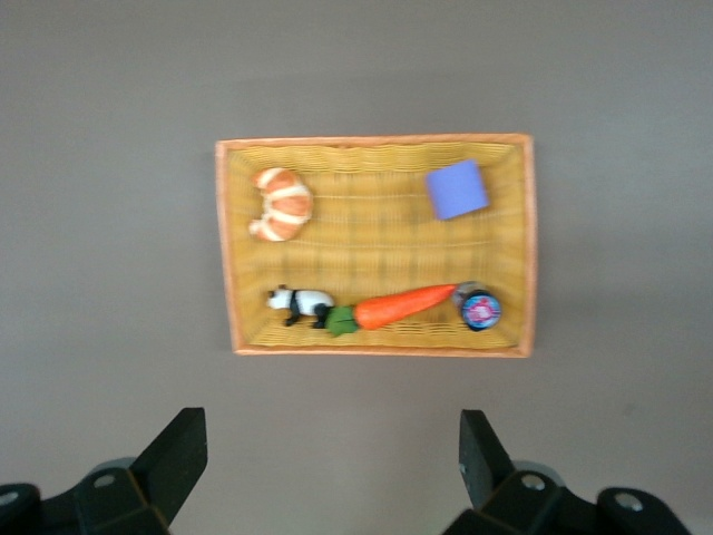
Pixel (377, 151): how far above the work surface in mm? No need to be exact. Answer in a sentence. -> It's 49mm up.
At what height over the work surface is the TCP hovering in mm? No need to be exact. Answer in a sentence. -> The drop is 463mm.
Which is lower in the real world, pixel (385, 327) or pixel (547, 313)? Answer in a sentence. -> It's pixel (547, 313).
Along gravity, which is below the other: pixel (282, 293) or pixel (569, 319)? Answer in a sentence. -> It's pixel (569, 319).
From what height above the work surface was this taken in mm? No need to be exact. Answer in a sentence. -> It's 617mm up.
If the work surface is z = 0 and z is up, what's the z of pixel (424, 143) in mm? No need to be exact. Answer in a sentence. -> Its height is 62mm.
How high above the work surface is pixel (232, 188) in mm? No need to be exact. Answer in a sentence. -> It's 49mm up.
